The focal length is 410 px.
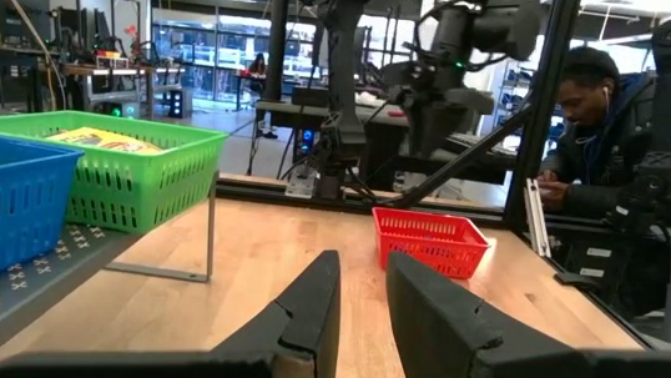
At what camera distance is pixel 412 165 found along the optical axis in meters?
1.101

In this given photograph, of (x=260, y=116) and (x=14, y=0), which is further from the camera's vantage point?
(x=14, y=0)

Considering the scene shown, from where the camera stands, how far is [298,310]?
7.1 centimetres

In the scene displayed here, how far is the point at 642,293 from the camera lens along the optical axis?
3.807 feet

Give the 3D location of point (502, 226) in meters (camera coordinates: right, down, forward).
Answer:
(0.322, 0.073, 0.785)

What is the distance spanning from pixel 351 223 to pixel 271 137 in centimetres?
64.1

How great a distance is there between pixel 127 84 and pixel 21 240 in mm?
4777

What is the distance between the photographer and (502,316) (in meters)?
0.069

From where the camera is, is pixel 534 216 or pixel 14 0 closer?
pixel 534 216

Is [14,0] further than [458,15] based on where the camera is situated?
Yes

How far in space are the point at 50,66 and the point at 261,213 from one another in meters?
3.853

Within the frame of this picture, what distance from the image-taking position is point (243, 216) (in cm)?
68.4

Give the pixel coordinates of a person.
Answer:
[605, 114]

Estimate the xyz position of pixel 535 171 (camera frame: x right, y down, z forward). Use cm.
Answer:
(36.7, -3.2, 74.5)

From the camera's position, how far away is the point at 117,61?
3.953 meters

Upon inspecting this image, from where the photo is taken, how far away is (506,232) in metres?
0.765

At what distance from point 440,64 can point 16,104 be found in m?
4.297

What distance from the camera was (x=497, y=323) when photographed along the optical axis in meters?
0.066
